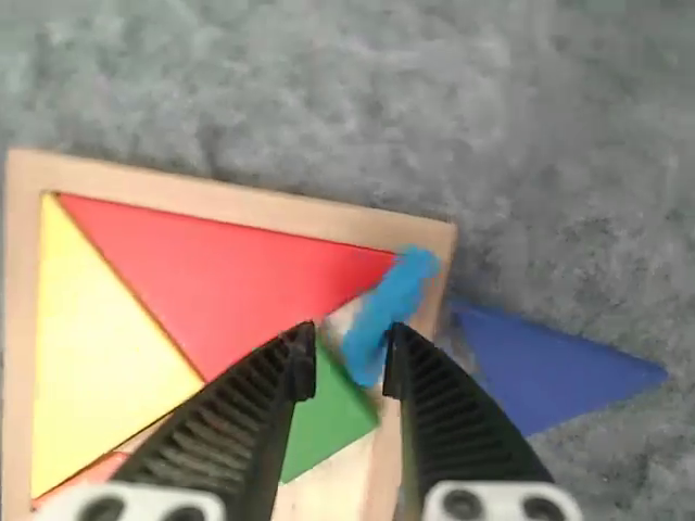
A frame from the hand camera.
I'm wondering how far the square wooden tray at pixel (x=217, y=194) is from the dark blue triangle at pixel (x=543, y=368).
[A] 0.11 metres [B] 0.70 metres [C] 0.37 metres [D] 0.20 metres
A

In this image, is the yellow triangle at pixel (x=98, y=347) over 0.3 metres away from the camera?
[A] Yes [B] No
B

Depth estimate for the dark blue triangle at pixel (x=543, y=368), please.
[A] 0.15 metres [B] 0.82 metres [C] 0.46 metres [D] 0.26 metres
A

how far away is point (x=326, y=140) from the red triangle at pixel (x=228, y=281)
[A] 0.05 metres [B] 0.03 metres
A

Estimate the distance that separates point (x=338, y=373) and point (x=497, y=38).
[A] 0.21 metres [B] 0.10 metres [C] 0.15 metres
B

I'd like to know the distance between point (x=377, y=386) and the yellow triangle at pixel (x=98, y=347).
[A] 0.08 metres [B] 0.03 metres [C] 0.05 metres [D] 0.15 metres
A

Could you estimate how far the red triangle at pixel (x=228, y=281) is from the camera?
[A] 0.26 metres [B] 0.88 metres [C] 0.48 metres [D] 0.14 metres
D

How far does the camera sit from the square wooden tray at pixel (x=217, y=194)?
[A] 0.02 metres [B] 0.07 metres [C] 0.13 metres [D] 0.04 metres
C

